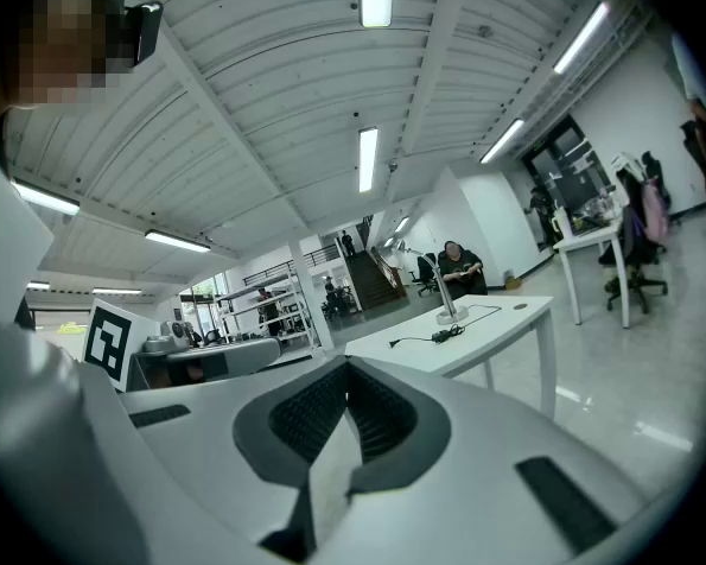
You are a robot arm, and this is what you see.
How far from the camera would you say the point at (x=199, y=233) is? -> 2.55 metres
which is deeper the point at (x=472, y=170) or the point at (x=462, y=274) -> the point at (x=472, y=170)
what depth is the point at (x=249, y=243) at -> 3.83 metres
